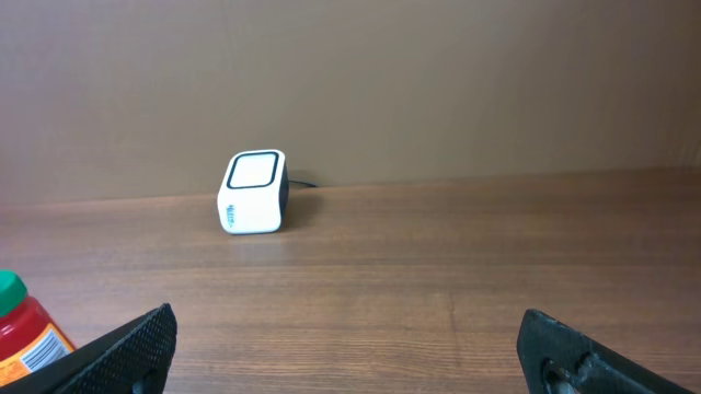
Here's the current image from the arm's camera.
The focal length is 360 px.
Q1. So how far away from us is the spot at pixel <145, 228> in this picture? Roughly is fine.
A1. 57 cm

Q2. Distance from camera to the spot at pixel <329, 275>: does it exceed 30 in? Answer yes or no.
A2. no

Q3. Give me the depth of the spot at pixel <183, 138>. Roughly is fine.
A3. 63 cm

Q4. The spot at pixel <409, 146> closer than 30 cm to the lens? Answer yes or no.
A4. no

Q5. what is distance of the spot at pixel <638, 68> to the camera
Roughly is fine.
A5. 53 cm

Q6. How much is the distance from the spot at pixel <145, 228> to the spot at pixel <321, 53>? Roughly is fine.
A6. 40 cm

